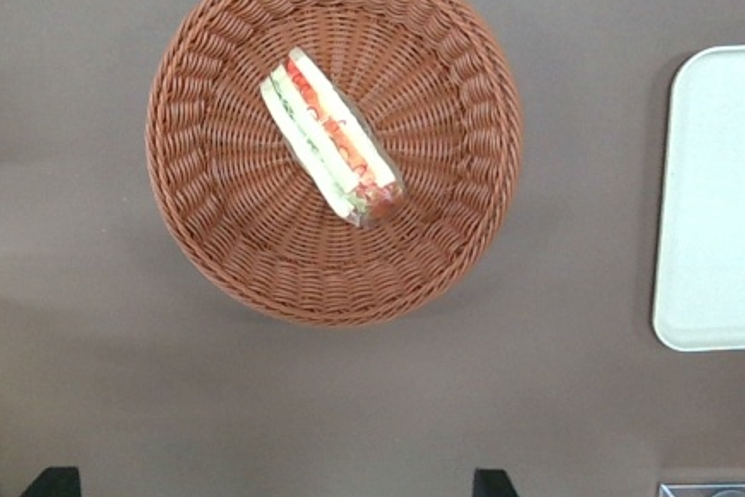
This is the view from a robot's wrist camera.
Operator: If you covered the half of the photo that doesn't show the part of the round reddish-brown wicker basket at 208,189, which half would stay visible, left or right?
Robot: Left.
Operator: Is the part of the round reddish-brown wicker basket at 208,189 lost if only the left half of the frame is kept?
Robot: No.
